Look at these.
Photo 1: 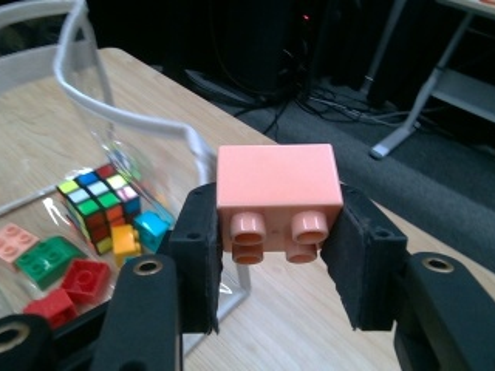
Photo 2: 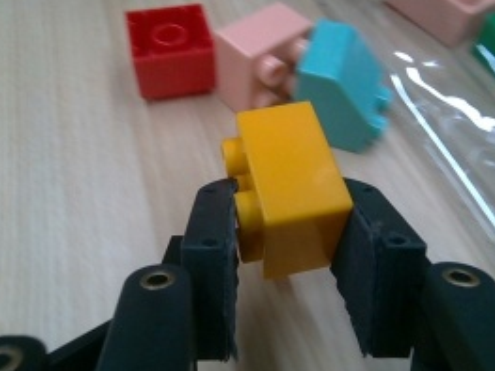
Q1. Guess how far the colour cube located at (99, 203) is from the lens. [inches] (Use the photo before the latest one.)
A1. Roughly 12.1in.

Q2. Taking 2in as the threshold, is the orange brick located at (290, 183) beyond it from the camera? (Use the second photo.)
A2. Yep.

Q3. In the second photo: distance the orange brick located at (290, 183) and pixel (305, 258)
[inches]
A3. Roughly 0.7in.

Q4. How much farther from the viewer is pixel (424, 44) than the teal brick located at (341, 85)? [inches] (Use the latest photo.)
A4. Pixel (424, 44) is 2.4in farther back.

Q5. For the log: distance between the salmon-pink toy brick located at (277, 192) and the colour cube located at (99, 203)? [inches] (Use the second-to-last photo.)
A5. Somewhere around 10.4in.

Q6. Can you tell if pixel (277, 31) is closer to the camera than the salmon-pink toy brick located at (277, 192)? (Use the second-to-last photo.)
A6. Nope.

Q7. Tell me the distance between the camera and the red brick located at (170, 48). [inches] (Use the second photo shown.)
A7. Around 6.1in.

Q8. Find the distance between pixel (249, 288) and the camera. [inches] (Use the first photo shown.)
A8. Pixel (249, 288) sits about 12.8in away.

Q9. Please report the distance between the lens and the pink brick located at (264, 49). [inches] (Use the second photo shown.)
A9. Roughly 5.4in from the viewpoint.

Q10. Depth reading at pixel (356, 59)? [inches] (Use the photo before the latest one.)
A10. 80.6in, roughly.

